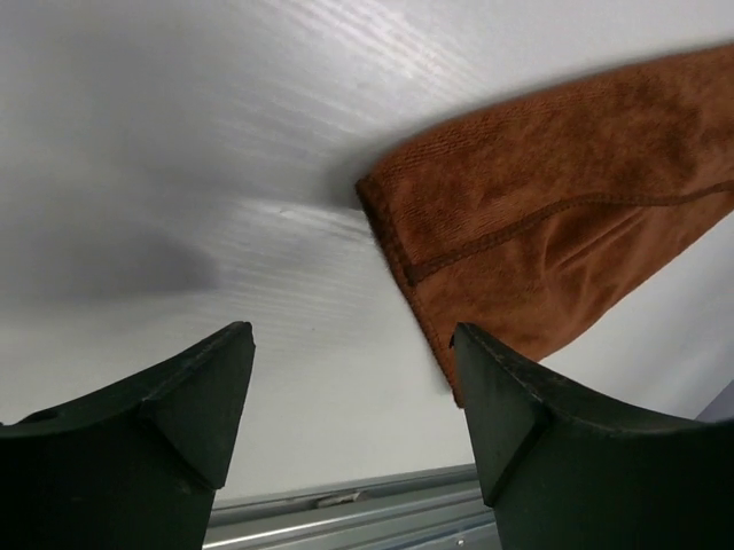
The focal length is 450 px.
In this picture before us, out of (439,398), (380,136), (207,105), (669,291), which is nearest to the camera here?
(207,105)

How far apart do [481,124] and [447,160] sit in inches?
0.72

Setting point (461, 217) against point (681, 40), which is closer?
point (461, 217)

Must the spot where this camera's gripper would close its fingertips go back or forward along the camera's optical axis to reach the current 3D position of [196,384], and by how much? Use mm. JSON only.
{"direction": "back", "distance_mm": 46}

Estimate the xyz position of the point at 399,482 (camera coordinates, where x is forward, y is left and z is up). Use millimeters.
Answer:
(310, -20, -140)

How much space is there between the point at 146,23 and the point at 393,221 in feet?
0.302

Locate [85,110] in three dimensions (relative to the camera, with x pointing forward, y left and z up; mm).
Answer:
(111, 71, 43)

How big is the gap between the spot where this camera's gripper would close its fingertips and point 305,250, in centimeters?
3.7

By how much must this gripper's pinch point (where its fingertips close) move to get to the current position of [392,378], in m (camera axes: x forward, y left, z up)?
(0.087, -0.018, -0.035)

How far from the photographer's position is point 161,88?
116mm

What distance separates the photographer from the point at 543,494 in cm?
7.7

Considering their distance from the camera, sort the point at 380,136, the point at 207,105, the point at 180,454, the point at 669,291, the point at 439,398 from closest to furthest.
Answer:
the point at 180,454
the point at 207,105
the point at 380,136
the point at 439,398
the point at 669,291

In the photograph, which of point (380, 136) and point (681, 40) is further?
point (681, 40)

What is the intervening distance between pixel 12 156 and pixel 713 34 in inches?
10.88

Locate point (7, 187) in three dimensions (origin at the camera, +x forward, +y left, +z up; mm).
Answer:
(112, 91, 24)

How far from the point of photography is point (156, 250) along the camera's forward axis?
0.139 meters

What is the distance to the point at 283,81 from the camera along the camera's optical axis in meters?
0.129

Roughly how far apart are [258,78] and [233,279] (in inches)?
2.64

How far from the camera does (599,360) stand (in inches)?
13.97

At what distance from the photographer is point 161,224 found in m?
0.135

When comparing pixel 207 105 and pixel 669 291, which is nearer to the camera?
pixel 207 105

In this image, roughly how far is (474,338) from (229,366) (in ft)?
0.228

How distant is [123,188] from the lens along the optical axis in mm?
125

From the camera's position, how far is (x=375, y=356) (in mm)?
220

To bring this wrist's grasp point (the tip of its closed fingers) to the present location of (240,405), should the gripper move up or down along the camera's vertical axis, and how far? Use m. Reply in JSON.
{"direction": "down", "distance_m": 0.022}

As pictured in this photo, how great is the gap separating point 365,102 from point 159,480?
119 millimetres

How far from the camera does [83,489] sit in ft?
0.207
